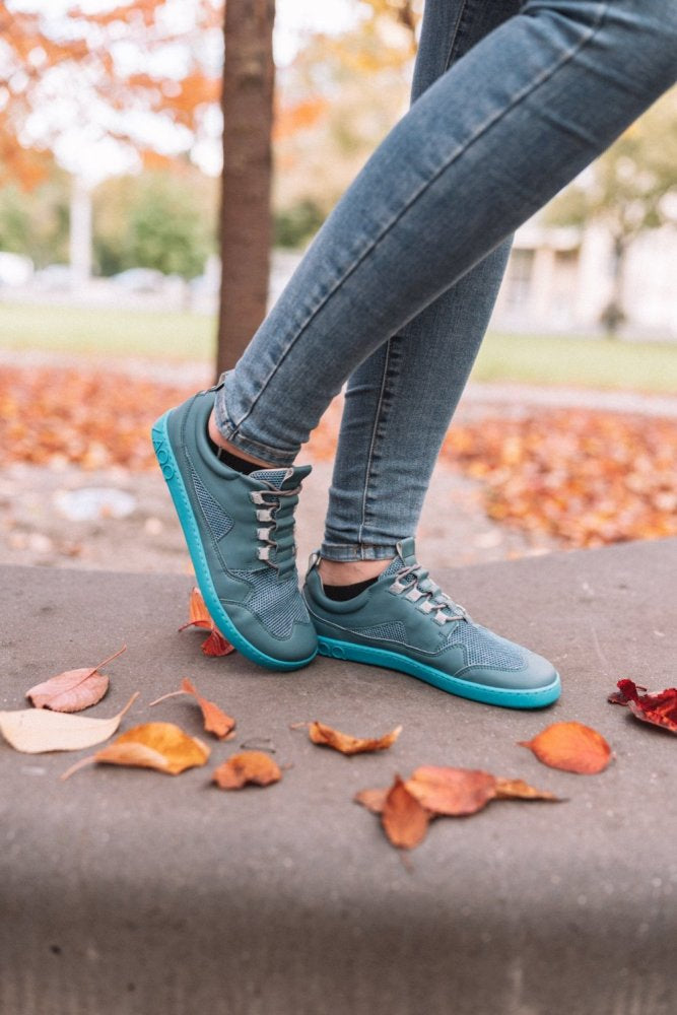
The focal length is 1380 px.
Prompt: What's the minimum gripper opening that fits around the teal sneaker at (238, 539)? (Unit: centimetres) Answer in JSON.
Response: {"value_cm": 8.7}

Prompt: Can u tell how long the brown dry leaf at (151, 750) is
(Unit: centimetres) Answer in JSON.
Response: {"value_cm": 10.6}

